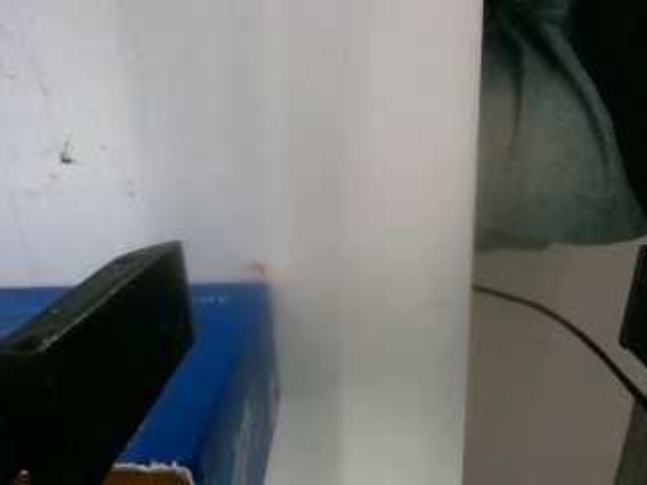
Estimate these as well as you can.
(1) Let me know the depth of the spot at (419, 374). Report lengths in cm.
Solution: 32.5 centimetres
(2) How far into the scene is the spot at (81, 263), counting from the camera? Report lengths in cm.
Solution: 30.8 centimetres
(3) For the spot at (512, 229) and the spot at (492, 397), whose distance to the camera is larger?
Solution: the spot at (492, 397)
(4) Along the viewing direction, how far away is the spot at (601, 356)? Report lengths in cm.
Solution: 103.0 centimetres
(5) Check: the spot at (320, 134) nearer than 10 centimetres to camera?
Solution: no
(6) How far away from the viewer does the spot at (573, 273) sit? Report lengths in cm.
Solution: 97.5 centimetres
